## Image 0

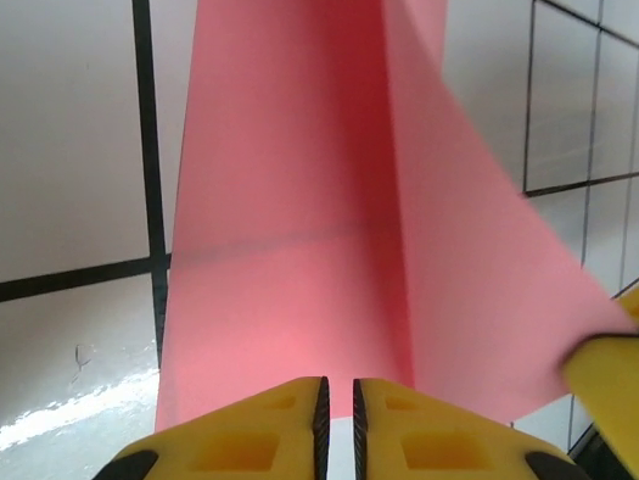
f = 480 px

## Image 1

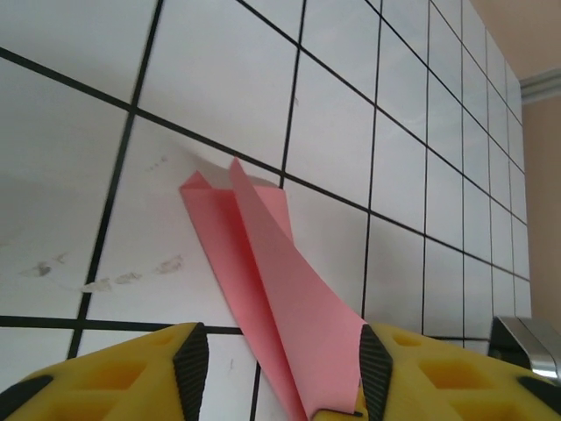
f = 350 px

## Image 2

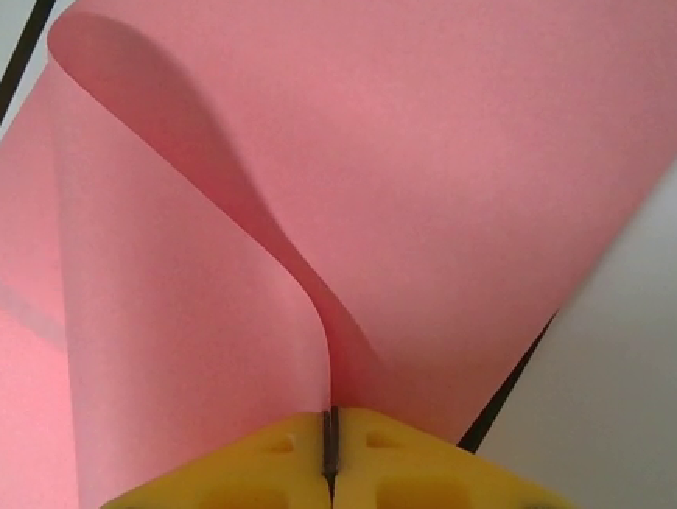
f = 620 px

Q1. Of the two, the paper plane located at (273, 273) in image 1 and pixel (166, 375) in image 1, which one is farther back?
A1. paper plane located at (273, 273) in image 1

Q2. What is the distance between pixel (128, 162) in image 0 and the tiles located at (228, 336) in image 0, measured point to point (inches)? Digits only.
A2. 2.1

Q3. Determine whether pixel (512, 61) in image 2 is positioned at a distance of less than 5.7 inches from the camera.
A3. Yes

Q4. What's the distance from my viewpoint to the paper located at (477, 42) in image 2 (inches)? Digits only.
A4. 3.6

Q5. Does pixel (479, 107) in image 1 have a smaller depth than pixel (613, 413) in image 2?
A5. No

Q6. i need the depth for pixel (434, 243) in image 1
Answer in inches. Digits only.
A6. 14.5

